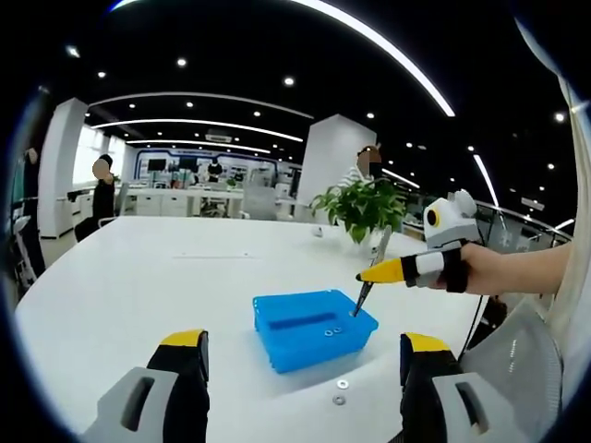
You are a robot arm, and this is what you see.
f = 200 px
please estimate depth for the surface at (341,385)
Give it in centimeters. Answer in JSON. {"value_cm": 20.1}
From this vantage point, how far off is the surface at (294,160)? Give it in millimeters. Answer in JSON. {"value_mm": 5057}
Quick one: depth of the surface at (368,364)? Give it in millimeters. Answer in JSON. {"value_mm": 243}
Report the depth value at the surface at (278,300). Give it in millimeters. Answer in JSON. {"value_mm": 302}
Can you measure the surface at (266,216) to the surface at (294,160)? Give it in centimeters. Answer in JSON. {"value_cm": 338.9}
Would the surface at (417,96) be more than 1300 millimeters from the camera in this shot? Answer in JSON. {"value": true}
